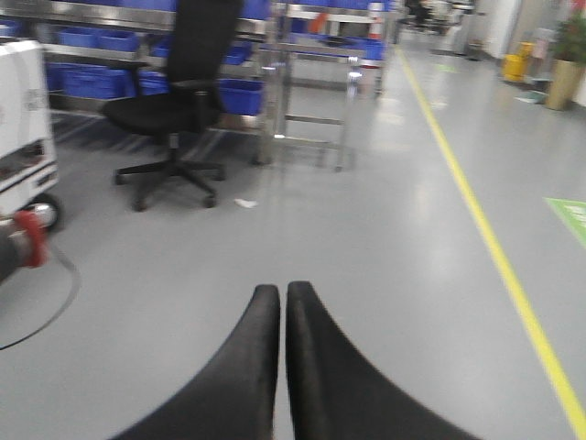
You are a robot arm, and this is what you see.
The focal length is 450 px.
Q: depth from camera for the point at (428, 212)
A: 2.49m from the camera.
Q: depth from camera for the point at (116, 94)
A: 2.84m from the camera.
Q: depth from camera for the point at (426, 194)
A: 2.70m from the camera.
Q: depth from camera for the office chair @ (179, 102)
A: 2.33m from the camera.
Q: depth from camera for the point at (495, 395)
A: 1.39m from the camera.
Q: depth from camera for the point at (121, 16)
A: 2.81m from the camera.
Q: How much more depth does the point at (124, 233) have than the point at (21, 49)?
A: Something like 0.42m.
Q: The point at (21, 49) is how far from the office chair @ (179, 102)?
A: Looks like 0.79m.
